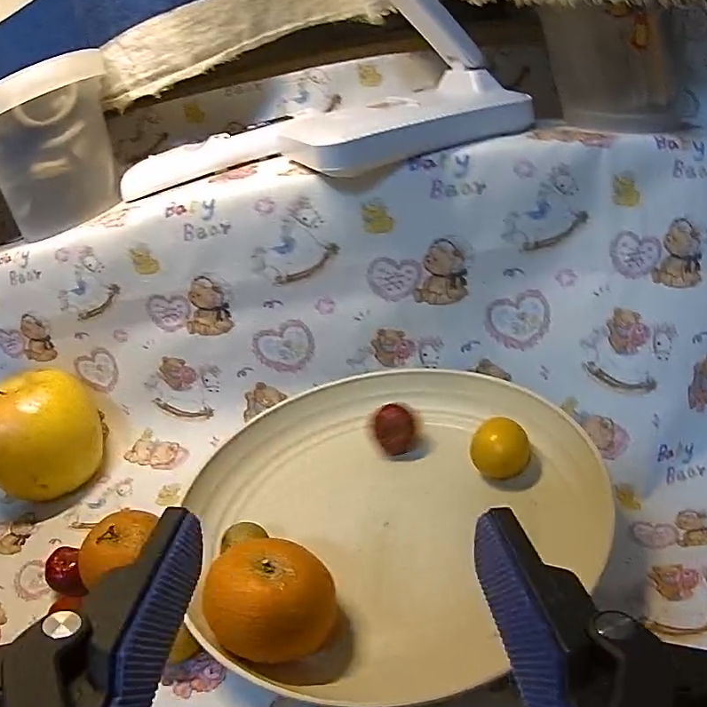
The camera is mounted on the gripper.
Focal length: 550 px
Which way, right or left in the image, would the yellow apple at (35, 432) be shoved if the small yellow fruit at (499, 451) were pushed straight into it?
left
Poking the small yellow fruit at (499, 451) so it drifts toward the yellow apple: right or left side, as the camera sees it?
right
